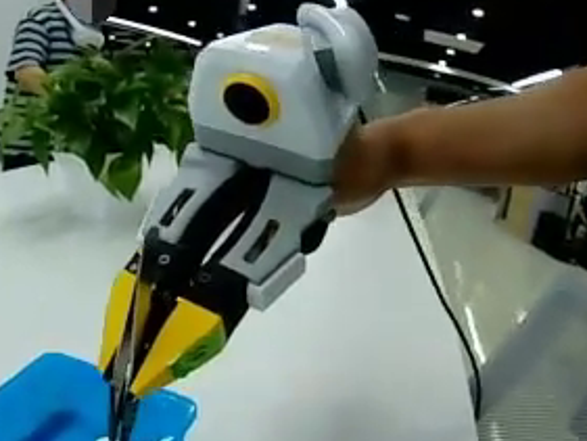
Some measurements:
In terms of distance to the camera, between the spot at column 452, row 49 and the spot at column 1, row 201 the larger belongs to the spot at column 452, row 49.
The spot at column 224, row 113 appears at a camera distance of 20.4 cm.
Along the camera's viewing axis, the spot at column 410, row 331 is 52.8 cm out.
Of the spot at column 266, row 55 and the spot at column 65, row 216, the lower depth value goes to the spot at column 266, row 55.
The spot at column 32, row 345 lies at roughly 35.2 cm from the camera.
